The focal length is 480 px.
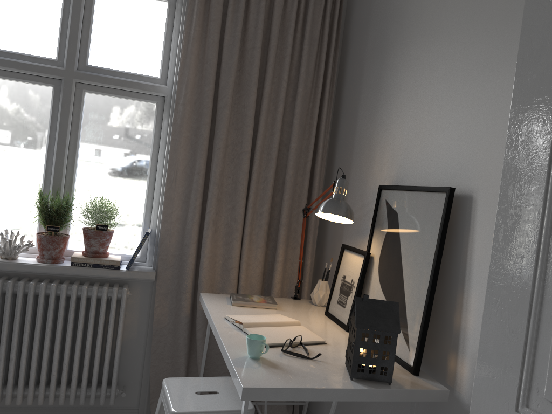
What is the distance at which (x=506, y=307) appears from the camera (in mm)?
1111

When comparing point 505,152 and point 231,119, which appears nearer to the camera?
point 505,152

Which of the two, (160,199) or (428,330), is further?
(160,199)

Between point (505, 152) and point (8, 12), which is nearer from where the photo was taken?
point (505, 152)

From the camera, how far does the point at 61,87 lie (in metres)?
2.47

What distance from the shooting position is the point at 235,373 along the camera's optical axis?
138cm

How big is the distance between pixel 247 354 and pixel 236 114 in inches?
54.2

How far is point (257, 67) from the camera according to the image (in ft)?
8.16

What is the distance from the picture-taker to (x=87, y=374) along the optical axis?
237 cm

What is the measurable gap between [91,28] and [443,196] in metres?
1.99

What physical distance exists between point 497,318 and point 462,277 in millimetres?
377

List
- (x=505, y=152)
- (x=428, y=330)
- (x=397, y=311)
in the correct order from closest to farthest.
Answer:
(x=505, y=152) < (x=397, y=311) < (x=428, y=330)

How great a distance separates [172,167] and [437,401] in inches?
64.4

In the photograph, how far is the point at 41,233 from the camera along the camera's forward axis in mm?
2438

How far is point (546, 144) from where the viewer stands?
106 cm

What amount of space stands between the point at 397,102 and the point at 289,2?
95 cm

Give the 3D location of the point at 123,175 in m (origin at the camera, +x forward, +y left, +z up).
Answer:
(2.60, 0.83, 0.16)

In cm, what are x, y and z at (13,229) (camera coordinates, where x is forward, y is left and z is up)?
(247, 136, -12)

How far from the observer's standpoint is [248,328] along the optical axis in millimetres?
1766

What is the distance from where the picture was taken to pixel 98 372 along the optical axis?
2.46 meters

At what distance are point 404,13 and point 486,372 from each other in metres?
1.54

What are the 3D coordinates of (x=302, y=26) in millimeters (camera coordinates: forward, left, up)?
(2604, -145, 976)

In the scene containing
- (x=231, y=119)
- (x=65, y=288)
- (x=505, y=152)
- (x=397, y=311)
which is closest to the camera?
(x=505, y=152)
